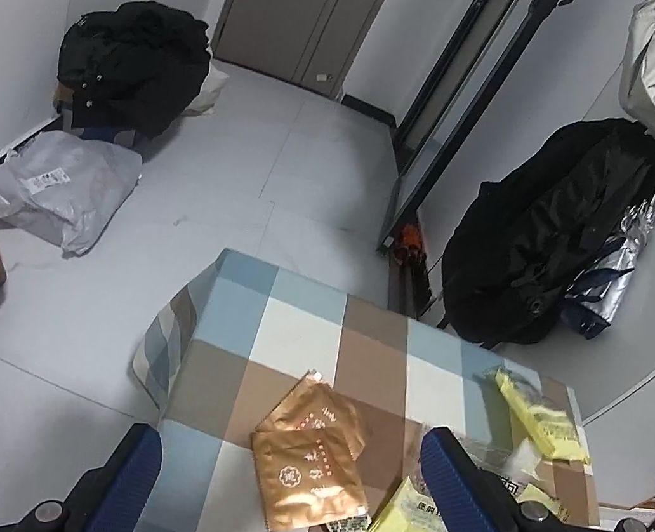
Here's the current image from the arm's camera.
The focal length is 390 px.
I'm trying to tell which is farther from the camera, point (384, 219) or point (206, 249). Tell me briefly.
Point (384, 219), I'd say.

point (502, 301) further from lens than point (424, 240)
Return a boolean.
false

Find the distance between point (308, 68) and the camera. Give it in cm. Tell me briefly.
Looks like 226.6cm.

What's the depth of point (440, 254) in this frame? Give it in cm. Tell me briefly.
It's about 111.1cm away.

